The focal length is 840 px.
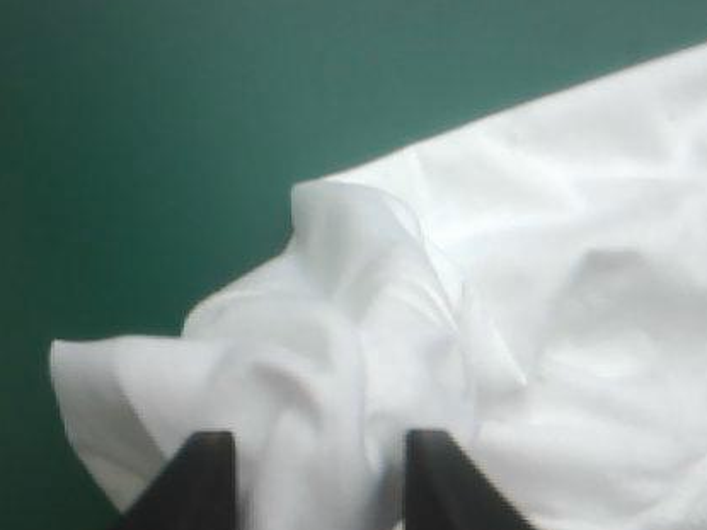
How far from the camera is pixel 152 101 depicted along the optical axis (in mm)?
274

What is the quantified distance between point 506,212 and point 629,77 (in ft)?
0.185

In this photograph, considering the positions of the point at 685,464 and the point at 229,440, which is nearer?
the point at 229,440

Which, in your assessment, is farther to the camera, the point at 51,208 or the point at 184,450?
the point at 51,208

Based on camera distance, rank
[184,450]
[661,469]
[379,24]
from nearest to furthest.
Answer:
[184,450], [661,469], [379,24]

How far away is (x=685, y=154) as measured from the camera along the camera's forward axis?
0.238 metres

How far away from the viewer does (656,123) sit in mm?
241

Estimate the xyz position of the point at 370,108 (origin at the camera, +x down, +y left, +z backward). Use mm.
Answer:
(-50, -5, -267)

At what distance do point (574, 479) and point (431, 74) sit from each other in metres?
0.131

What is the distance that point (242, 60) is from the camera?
0.275 m

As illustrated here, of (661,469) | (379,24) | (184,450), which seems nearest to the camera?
(184,450)

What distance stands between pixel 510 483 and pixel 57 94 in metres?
0.188

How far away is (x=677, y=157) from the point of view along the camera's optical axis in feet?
0.780

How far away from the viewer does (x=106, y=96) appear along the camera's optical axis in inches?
10.86

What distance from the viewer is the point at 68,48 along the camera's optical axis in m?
0.281

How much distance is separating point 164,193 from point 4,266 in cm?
5.5

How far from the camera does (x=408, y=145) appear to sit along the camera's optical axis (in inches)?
10.37

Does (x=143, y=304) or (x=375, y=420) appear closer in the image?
(x=375, y=420)

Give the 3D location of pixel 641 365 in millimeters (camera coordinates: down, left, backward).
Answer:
(26, -75, -225)

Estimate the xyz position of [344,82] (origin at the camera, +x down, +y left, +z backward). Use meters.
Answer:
(-0.059, 0.003, -0.270)

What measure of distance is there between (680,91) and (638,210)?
0.040m

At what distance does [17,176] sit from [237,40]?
0.277ft

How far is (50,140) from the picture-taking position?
273 millimetres
